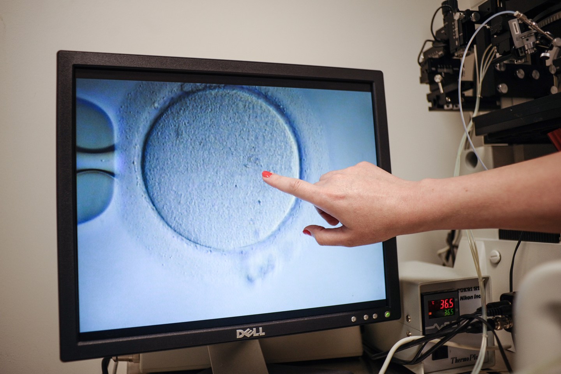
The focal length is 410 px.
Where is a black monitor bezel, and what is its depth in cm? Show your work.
Position in the image: (67, 202)
Endpoints: (59, 239), (387, 143)
Size in pixels = √((387 - 59)² + (239 - 143)²) = 342 px
Physical size ≈ 39.9 cm
Depth = focal length · physical size / size in pixels = 410 · 39.9 / 342 = 47.8 cm
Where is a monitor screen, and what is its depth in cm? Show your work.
Position in the image: (209, 202)
Endpoints: (60, 214), (388, 168)
Size in pixels = √((388 - 60)² + (214 - 168)²) = 331 px
Physical size ≈ 40.7 cm
Depth = focal length · physical size / size in pixels = 410 · 40.7 / 331 = 50.4 cm
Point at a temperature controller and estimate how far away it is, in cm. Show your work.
Position in the image: (438, 310)
Endpoints: (422, 332), (456, 289)
Size in pixels = √((456 - 422)² + (332 - 289)²) = 55 px
Physical size ≈ 7.4 cm
Depth = focal length · physical size / size in pixels = 410 · 7.4 / 55 = 55.2 cm
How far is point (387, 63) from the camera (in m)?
0.83
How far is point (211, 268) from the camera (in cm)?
50.0
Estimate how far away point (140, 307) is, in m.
0.47
